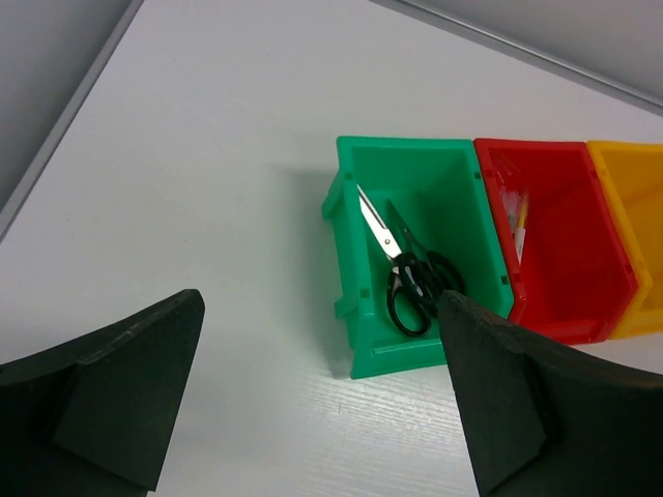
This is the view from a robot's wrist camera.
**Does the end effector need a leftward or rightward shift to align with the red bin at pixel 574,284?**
right

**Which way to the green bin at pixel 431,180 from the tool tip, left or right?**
right

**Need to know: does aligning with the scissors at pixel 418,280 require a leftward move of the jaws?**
no

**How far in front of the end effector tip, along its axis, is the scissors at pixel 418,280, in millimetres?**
111 millimetres

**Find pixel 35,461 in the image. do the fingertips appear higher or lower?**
higher

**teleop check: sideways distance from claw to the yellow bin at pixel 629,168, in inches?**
right: 11.7 inches

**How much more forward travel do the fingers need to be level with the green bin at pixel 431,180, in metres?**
0.200 metres

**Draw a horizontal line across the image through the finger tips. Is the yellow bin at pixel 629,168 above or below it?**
above

